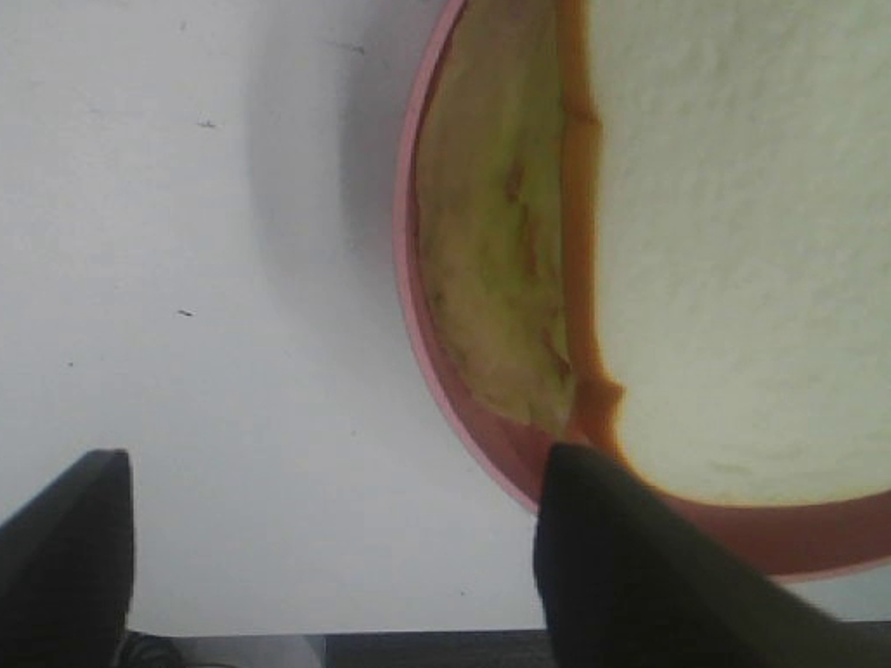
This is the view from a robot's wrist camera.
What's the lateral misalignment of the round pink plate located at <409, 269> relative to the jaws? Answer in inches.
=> right 0.8 inches
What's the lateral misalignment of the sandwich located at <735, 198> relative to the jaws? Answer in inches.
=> right 3.5 inches
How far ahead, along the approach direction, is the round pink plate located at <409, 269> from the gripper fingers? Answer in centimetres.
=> around 10.3 centimetres
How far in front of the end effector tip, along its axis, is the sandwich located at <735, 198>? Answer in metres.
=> around 0.081 metres
